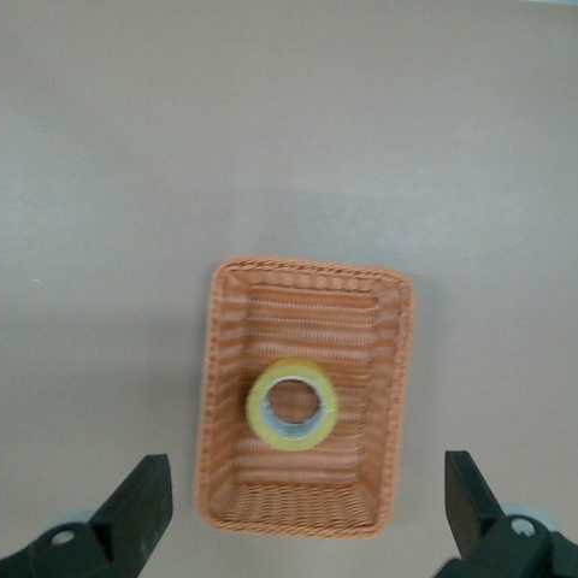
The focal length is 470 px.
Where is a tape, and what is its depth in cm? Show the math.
Location: (285, 436)
Edge pixels: (273, 446), (315, 362)
Span in pixels = √((315 - 273)² + (446 - 362)²) = 94 px
True span ≈ 11.8 cm
Distance = focal length × true span / span in pixels = 470 × 11.8 / 94 = 59.0 cm
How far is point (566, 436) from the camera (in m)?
0.642
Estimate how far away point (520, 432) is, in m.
0.639
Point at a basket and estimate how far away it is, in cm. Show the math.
Location: (342, 318)
Edge pixels: (292, 534), (315, 263)
Span in pixels = √((315 - 292)² + (534 - 263)²) = 272 px
True span ≈ 33.9 cm
Distance = focal length × true span / span in pixels = 470 × 33.9 / 272 = 58.6 cm
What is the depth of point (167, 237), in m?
0.608
